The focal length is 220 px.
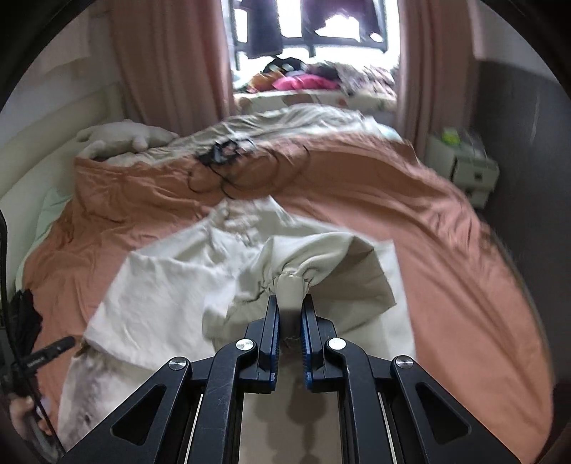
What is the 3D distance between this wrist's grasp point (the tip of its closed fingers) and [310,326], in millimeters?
42

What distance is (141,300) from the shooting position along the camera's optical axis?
374 mm

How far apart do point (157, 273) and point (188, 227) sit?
17.5 centimetres

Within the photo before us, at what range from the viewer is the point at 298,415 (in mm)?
220

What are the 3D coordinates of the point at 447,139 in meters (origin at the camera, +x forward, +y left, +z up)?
(0.968, -0.983, 0.659)

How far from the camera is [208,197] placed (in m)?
0.619

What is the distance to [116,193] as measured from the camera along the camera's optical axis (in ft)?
2.120

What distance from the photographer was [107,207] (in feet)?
2.047

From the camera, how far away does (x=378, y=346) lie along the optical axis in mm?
268

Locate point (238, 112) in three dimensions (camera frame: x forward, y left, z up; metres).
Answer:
(1.236, 0.328, 0.888)

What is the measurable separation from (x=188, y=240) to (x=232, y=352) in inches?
18.51

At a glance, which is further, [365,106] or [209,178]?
[365,106]

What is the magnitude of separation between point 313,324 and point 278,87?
169.7 centimetres

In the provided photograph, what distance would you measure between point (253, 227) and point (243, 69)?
2041mm

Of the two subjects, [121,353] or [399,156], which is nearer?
[121,353]

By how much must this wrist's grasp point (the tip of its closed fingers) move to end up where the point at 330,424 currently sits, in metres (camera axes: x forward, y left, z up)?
(0.075, -0.052, -0.186)

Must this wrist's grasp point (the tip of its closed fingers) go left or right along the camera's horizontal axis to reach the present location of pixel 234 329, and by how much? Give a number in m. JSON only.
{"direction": "left", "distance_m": 0.043}

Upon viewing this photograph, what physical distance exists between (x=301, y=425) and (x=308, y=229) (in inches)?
14.77

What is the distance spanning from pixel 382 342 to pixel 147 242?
24.06 inches

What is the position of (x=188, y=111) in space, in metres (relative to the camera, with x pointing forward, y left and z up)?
(1.168, 0.670, 0.913)

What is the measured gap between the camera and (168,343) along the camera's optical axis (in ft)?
1.001

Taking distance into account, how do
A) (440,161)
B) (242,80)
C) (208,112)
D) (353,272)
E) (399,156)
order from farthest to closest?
1. (242,80)
2. (208,112)
3. (440,161)
4. (399,156)
5. (353,272)

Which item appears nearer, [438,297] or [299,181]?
[438,297]

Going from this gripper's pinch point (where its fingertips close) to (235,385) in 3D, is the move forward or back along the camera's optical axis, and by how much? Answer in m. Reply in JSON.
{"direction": "back", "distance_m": 0.073}

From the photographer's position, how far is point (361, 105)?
1.172 meters

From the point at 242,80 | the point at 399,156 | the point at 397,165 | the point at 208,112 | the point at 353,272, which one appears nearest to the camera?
the point at 353,272

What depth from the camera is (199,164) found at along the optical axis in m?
0.680
